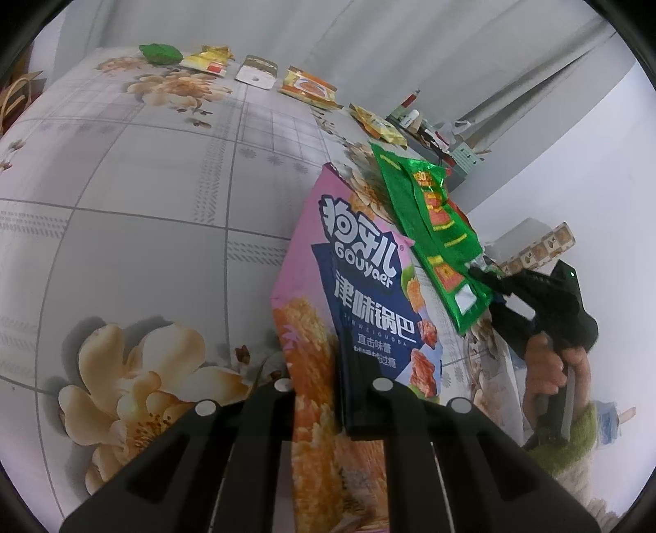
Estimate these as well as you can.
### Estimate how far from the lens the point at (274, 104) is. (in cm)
25.9 cm.

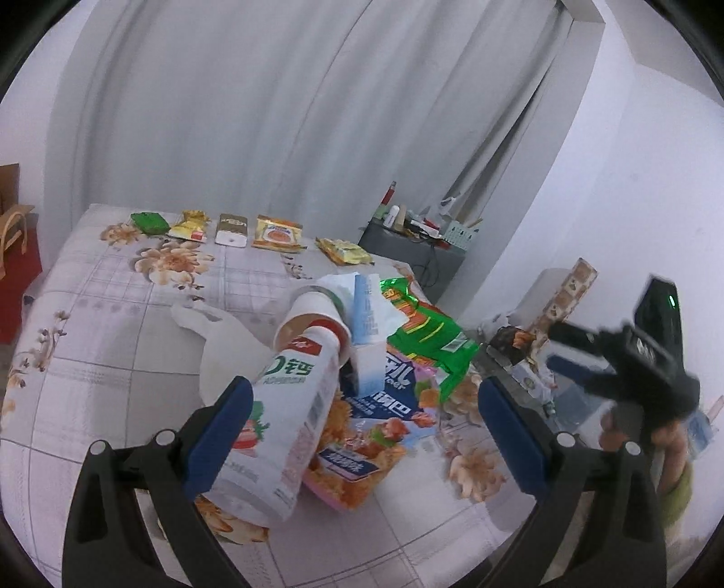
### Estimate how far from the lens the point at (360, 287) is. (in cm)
31.7 cm.

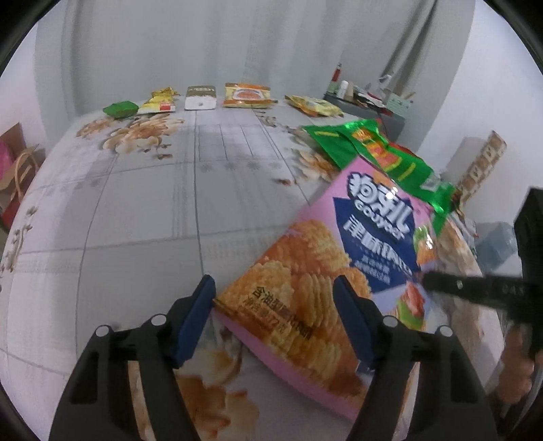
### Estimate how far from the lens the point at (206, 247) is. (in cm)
14.5 cm.

